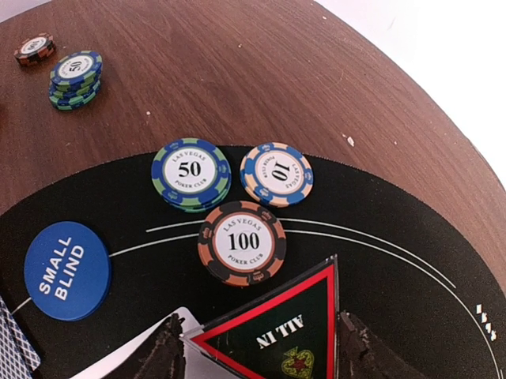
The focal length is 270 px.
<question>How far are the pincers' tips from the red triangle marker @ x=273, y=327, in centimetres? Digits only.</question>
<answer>0.8</answer>
